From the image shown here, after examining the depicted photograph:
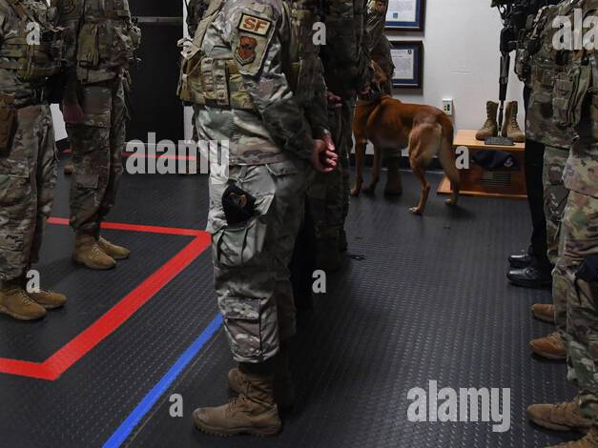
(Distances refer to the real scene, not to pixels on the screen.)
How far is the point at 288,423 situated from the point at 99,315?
49.3 inches

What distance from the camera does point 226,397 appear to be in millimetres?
3147

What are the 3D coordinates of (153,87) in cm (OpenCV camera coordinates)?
(-132, -124, 746)

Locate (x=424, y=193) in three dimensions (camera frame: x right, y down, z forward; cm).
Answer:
(81, -20, 564)

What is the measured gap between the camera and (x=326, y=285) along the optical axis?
14.3 ft

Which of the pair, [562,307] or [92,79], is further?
[92,79]

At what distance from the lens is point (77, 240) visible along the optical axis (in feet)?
14.7

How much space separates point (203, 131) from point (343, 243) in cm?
220

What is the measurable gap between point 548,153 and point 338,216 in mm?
1131

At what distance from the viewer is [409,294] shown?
4265mm

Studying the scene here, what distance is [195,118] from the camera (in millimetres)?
2799

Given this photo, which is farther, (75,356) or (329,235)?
(329,235)

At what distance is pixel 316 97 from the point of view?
9.22ft

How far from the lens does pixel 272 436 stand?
2889 mm

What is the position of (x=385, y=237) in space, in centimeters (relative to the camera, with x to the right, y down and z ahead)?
(51, 8, 514)

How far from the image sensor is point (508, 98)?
666cm

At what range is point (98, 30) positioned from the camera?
4.11 metres

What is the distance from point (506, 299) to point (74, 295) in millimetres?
2098

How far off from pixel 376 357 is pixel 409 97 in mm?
3775

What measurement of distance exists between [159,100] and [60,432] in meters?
5.04

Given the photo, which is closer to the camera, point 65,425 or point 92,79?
point 65,425

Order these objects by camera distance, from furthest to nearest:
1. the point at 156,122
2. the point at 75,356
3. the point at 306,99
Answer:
1. the point at 156,122
2. the point at 75,356
3. the point at 306,99

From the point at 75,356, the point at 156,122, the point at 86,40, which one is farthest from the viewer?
the point at 156,122
